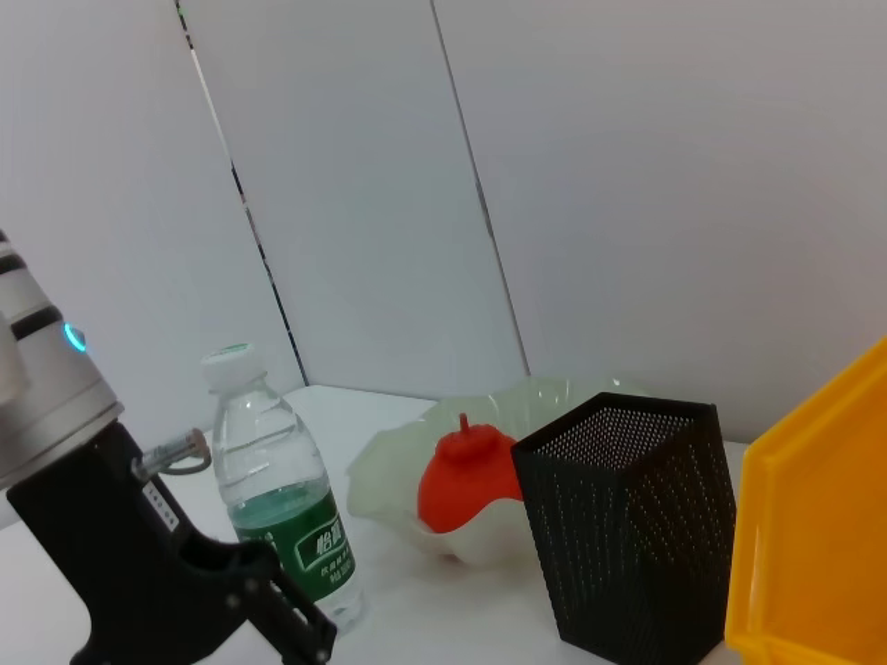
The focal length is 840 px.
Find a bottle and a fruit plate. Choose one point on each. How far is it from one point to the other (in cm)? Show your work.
Bottle: at (275, 492), depth: about 47.2 cm
Fruit plate: at (385, 471), depth: about 60.3 cm
Offset across the image: about 5.3 cm
Depth offset = 60.3 - 47.2 = 13.1 cm
Total distance = sqrt(offset across the image^2 + depth offset^2) = sqrt(5.3^2 + 13.1^2) = 14.1 cm
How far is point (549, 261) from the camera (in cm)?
66.8
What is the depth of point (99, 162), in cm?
89.8
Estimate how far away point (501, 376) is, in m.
0.770
